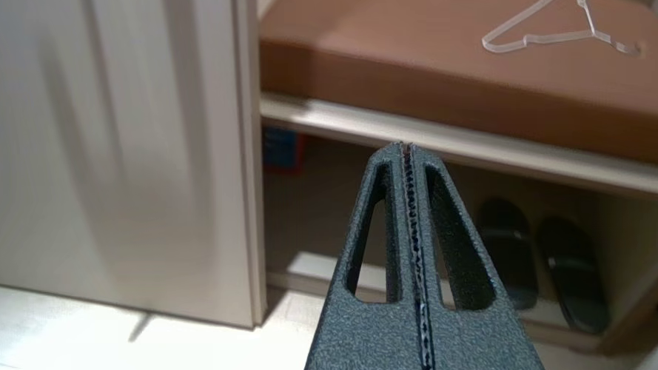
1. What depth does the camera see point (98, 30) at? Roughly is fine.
53 cm
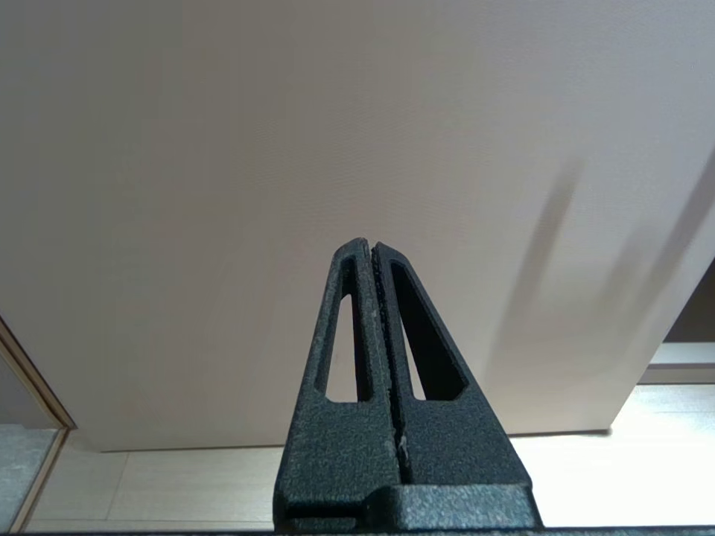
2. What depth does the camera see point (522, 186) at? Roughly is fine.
55 cm
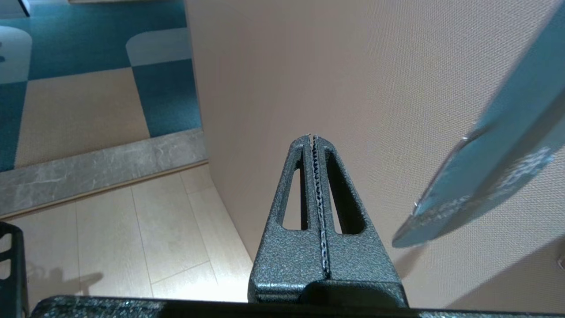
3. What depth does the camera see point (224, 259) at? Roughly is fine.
98 cm
